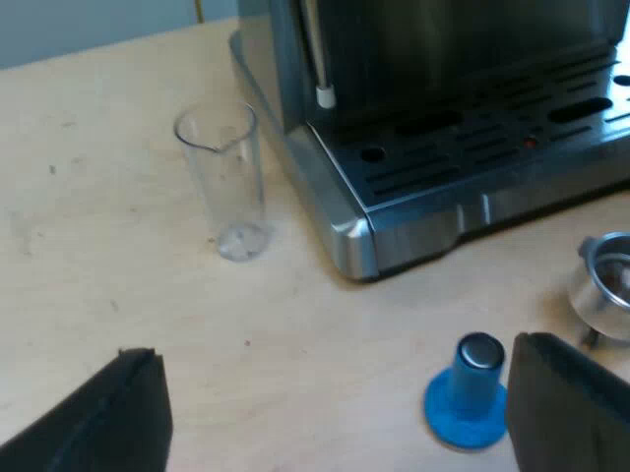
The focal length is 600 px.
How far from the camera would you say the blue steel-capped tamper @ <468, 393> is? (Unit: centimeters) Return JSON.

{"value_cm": 32.7}

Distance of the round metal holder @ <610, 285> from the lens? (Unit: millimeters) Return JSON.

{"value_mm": 363}

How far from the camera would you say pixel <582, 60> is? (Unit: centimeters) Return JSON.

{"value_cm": 51.1}

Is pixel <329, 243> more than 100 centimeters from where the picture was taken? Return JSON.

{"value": false}

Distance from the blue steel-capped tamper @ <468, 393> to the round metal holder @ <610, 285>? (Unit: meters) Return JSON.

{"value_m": 0.116}

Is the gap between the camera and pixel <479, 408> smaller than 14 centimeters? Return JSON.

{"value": false}

